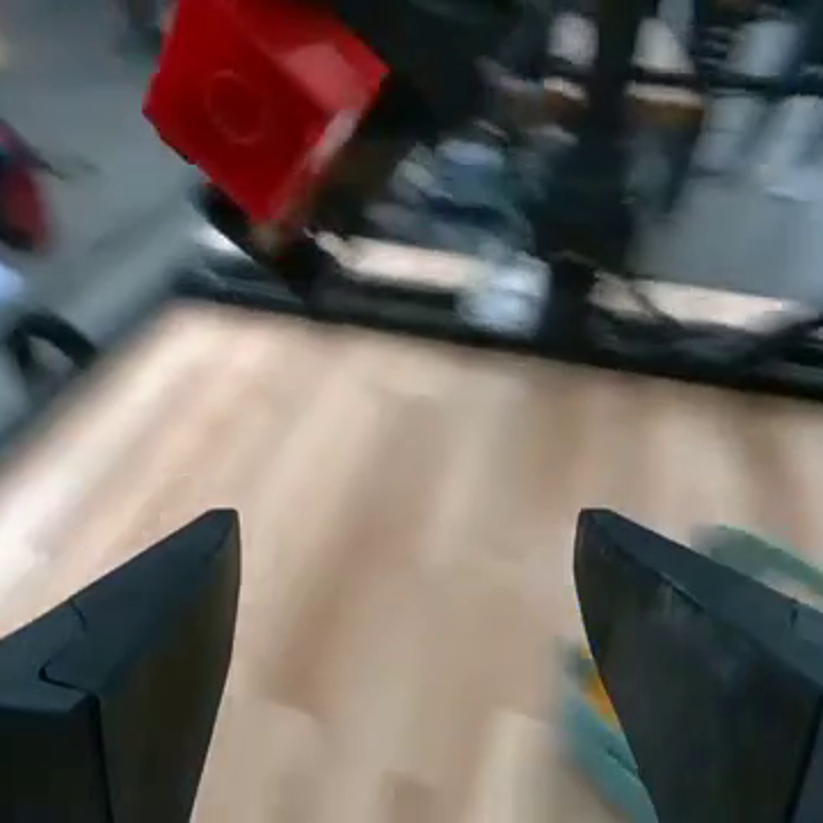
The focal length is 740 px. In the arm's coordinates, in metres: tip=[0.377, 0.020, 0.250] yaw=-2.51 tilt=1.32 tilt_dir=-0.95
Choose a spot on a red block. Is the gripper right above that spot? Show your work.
Red block: pixel (264, 88)
Where the gripper would land: below the image
Offset right in the image: about -0.027 m
Offset up in the image: about 0.068 m
Image right, in the arm's axes = (cos(yaw), sin(yaw)) = (cos(-2.51), sin(-2.51)) = (-0.807, -0.590)
Image up, in the arm's axes = (-sin(yaw), cos(yaw)) = (0.590, -0.807)
Move = offset right * image right + offset up * image up = -0.027 * (-0.807, -0.590) + 0.068 * (0.590, -0.807) = (0.062, -0.039) m
Target = tip + move = (0.377, 0.020) + (0.062, -0.039) = (0.439, -0.019) m
Distance to move = sqrt(0.062^2 + (-0.039)^2) = 0.073 m
Lined up (within 0.02 m)? 0.073 >= 0.02, so no
